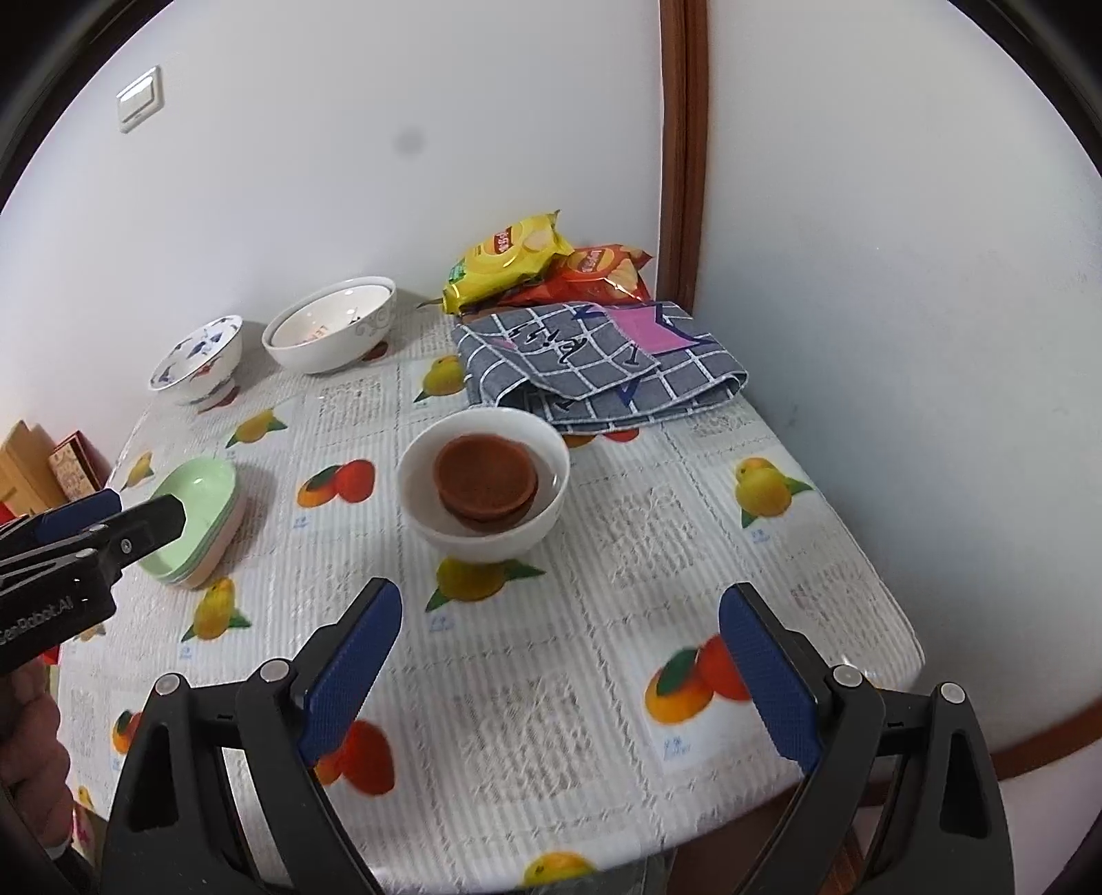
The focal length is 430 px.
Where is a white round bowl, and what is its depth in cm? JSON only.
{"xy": [483, 546], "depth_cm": 25.1}
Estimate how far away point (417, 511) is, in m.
0.275
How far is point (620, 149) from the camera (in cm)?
51.1
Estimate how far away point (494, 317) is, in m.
0.455
